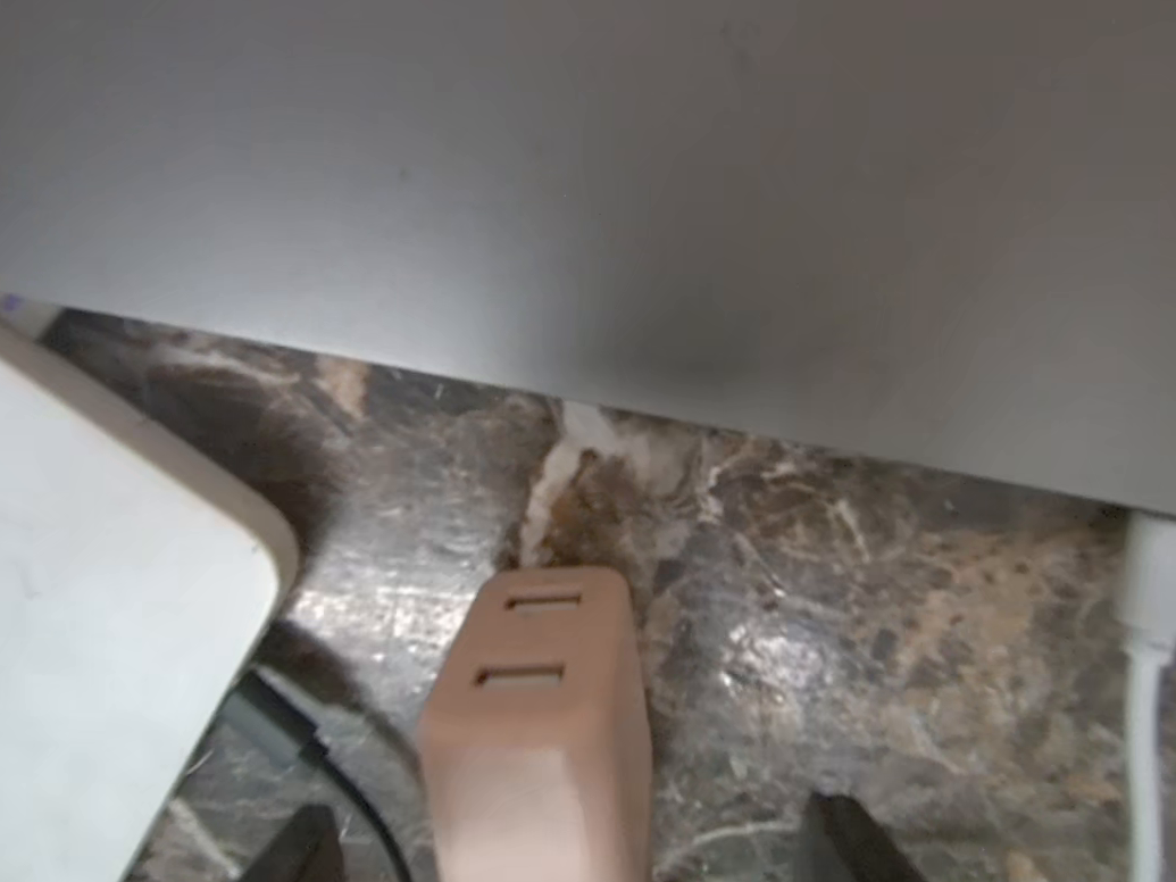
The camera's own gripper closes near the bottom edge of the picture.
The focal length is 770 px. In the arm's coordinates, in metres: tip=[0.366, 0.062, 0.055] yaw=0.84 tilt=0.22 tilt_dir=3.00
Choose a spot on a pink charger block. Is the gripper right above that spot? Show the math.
Pink charger block: at (536, 792)
Spot straight below the gripper: (579, 839)
Gap right in the picture ≈ -0.005 m
Gap up in the picture ≈ 0.006 m
Picture right, in the arm's axes = (cos(yaw), sin(yaw)) = (cos(0.84), sin(0.84)) = (0.667, 0.745)
Picture up, in the arm's axes = (-sin(yaw), cos(yaw)) = (-0.745, 0.667)
Move = gap right * picture right + gap up * picture up = -0.005 * (0.667, 0.745) + 0.006 * (-0.745, 0.667) = (-0.008, 0.000) m
Target = tip + move = (0.366, 0.062) + (-0.008, 0.000) = (0.358, 0.062) m
Distance to move = sqrt((-0.008)^2 + 0.000^2) = 0.008 m
Lined up (within 0.02 m)? 0.008 < 0.02, so yes
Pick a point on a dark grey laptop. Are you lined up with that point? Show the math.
Dark grey laptop: at (785, 81)
Spot straight below the gripper: (579, 839)
Gap right in the picture ≈ 0.021 m
Gap up in the picture ≈ 0.085 m
Picture right, in the arm's axes = (cos(yaw), sin(yaw)) = (cos(0.84), sin(0.84)) = (0.667, 0.745)
Picture up, in the arm's axes = (-sin(yaw), cos(yaw)) = (-0.745, 0.667)
Move = gap right * picture right + gap up * picture up = 0.021 * (0.667, 0.745) + 0.085 * (-0.745, 0.667) = (-0.049, 0.072) m
Target = tip + move = (0.366, 0.062) + (-0.049, 0.072) = (0.317, 0.134) m
Distance to move = sqrt((-0.049)^2 + 0.072^2) = 0.087 m
Lined up (within 0.02 m)? 0.087 >= 0.02, so no
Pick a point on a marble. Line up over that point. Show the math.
Marble: at (907, 675)
Spot straight below the gripper: (579, 839)
Gap right in the picture ≈ 0.050 m
Gap up in the picture ≈ -0.001 m
Picture right, in the arm's axes = (cos(yaw), sin(yaw)) = (cos(0.84), sin(0.84)) = (0.667, 0.745)
Picture up, in the arm's axes = (-sin(yaw), cos(yaw)) = (-0.745, 0.667)
Move = gap right * picture right + gap up * picture up = 0.050 * (0.667, 0.745) + (-0.001) * (-0.745, 0.667) = (0.034, 0.037) m
Target = tip + move = (0.366, 0.062) + (0.034, 0.037) = (0.400, 0.099) m
Distance to move = sqrt(0.034^2 + 0.037^2) = 0.050 m
Lined up already (within 0.02 m)? 0.050 >= 0.02, so no
